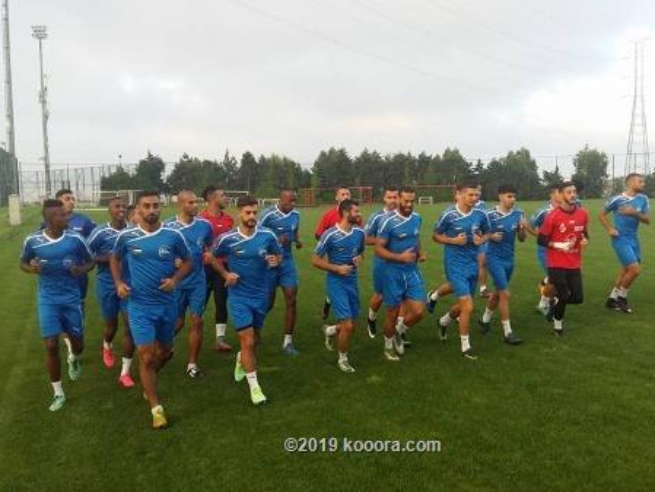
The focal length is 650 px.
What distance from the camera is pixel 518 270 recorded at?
1469 cm

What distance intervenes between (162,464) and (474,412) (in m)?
2.67

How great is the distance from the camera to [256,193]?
58476mm

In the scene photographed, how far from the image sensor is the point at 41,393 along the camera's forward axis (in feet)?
22.5

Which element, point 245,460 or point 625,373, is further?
point 625,373

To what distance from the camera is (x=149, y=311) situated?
5.93m

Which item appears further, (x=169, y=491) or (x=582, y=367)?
(x=582, y=367)

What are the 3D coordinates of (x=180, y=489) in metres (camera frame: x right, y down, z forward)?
(-1.03, 1.70, 4.58)

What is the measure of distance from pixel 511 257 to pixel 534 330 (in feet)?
3.50

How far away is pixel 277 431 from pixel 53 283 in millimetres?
2902

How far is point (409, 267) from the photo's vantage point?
7622 millimetres

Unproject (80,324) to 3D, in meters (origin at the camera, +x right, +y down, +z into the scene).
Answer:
(-2.56, 0.82, 6.89)

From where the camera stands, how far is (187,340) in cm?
907

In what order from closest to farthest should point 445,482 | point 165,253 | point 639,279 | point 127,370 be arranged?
point 445,482 → point 165,253 → point 127,370 → point 639,279

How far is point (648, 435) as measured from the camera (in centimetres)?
503

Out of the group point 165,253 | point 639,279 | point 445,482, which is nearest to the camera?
point 445,482

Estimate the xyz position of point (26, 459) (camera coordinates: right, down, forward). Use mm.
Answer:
(-2353, 1672, 5217)

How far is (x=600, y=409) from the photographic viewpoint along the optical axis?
564 cm

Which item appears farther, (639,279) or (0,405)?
(639,279)

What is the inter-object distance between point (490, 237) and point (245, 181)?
56123 millimetres

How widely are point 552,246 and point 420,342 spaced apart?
2.15m

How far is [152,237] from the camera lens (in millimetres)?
6028

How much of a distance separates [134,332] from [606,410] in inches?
167
